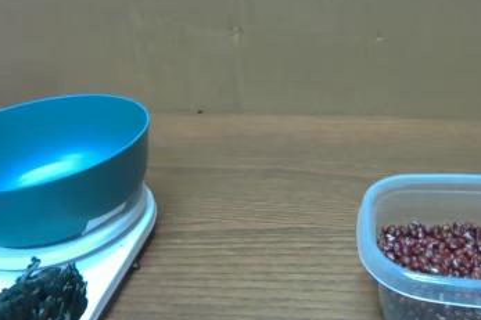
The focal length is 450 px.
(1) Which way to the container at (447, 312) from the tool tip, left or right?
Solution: right
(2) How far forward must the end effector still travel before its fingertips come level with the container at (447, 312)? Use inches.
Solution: 4.6 inches
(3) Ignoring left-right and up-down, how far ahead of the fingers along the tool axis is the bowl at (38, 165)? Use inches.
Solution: 11.6 inches
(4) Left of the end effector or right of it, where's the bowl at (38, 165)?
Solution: left
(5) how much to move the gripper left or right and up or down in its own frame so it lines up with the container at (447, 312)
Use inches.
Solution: 3.1 inches right / 5.1 inches down
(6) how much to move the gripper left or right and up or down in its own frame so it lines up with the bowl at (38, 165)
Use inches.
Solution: 10.0 inches left / 5.4 inches down
